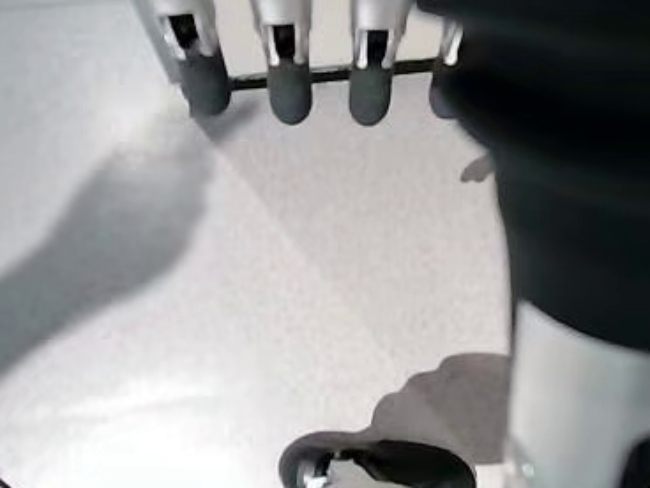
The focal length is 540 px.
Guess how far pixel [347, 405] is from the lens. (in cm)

53.7 centimetres

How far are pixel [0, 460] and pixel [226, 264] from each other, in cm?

30.1 centimetres

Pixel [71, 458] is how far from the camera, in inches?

20.9 inches

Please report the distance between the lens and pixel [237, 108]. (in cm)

66.6 centimetres

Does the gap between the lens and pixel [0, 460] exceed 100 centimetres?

No

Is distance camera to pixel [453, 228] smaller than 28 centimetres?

No

